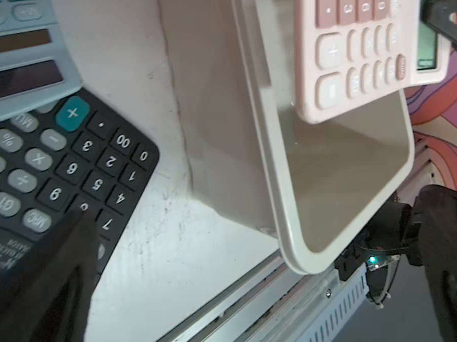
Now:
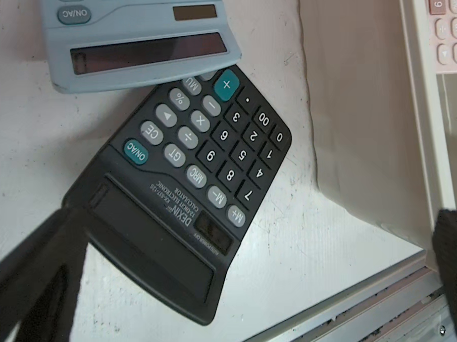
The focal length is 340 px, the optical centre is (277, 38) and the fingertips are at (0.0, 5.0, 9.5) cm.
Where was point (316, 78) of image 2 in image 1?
[182, 89]
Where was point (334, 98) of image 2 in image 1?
[198, 110]
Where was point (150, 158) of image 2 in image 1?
out of view
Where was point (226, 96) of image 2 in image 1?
[73, 125]
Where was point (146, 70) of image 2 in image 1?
out of view
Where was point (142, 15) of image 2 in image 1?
out of view
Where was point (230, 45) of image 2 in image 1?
[68, 73]
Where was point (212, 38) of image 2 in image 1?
[44, 67]
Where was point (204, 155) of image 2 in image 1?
[46, 195]
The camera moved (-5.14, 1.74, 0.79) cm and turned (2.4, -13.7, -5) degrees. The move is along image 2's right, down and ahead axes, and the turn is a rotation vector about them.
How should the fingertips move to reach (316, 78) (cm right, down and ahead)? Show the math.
Match in image 1: (182, 89)
Lens distortion: small
Without the rotation = (182, 89) rotated by (-2.4, 13.7, 5) degrees = (261, 97)
Shift in x = 261 − 316 = -55 px
Pixels from centre = 261 − 277 = -16 px
Depth = (focal length × move right − pixels from centre × move ahead) ÷ shift = (340 × (-5.14) − (-16) × 0.79) ÷ (-55) = (-1747.6 − (-12.64)) ÷ (-55) = -1734.96 ÷ (-55) = 31.5 cm
Right of the camera ≈ 3.6 cm
Down from the camera ≈ 3.4 cm
From the fingertips = (right, down, depth) − fingertips = (3.6, 3.4, 31.5) − (0.0, 5.0, 9.5) = (3.6, -1.6, 22.0) cm
Would the fingertips close on that exact spot? no
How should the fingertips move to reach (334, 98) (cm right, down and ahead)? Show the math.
Match in image 1: (198, 110)
Lens distortion: small
Without the rotation = (198, 110) rotated by (-2.4, 13.7, 5) degrees = (274, 119)
Shift in x = 274 − 334 = -60 px
Pixels from centre = 274 − 277 = -3 px
Depth = (focal length × move right − pixels from centre × move ahead) ÷ shift = (340 × (-5.14) − (-3) × 0.79) ÷ (-60) = (-1747.6 − (-2.37)) ÷ (-60) = -1745.23 ÷ (-60) = 29.1 cm
Right of the camera ≈ 4.9 cm
Down from the camera ≈ 4.8 cm
From the fingertips = (right, down, depth) − fingertips = (4.9, 4.8, 29.1) − (0.0, 5.0, 9.5) = (4.9, -0.2, 19.6) cm
Would the fingertips close on that exact spot? no
